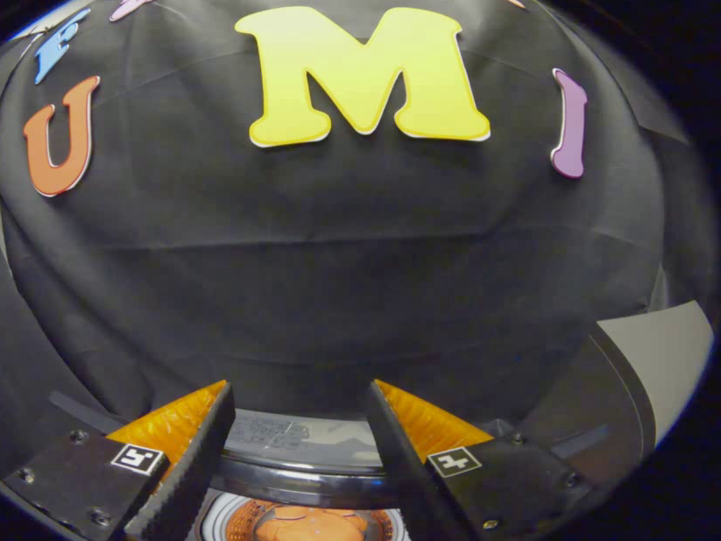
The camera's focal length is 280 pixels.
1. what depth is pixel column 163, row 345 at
55.7 centimetres
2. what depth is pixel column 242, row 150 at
36.0 centimetres
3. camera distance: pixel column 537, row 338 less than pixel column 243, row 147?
No
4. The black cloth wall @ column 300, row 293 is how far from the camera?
49.3 centimetres
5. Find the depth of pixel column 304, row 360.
57.9 centimetres
